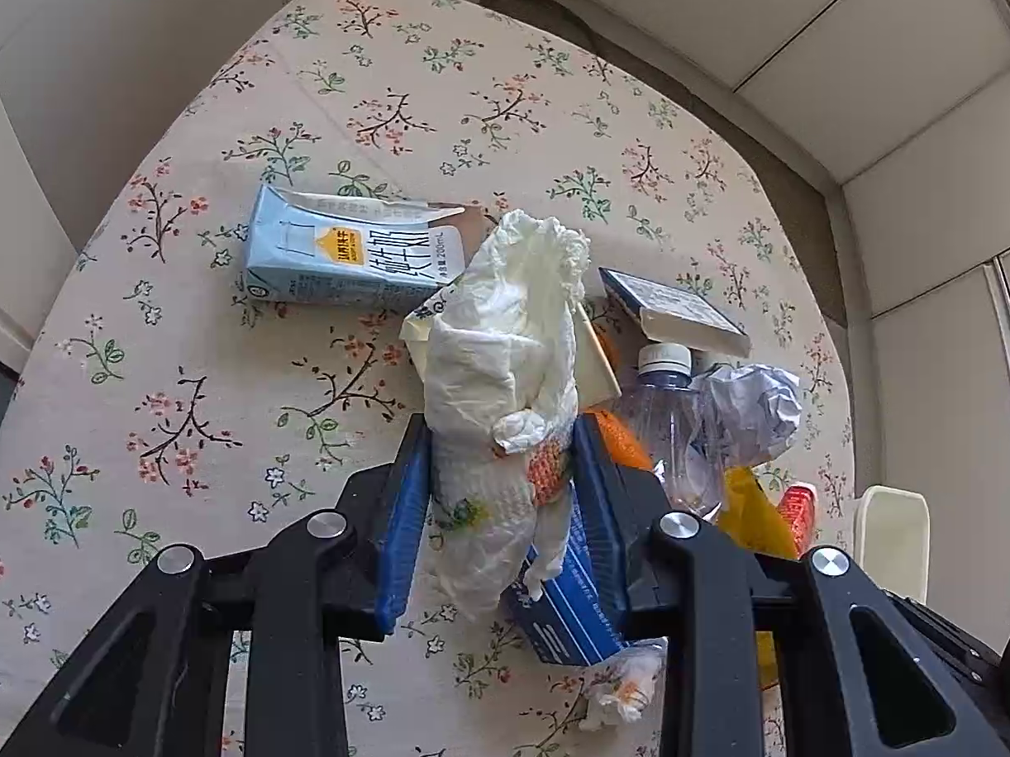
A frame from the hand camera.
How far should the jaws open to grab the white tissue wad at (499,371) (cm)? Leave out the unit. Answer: 3.3
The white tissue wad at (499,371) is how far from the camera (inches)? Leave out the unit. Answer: 4.0
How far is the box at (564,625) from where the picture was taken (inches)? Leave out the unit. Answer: 6.8
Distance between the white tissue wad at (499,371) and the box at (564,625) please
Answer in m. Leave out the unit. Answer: 0.136
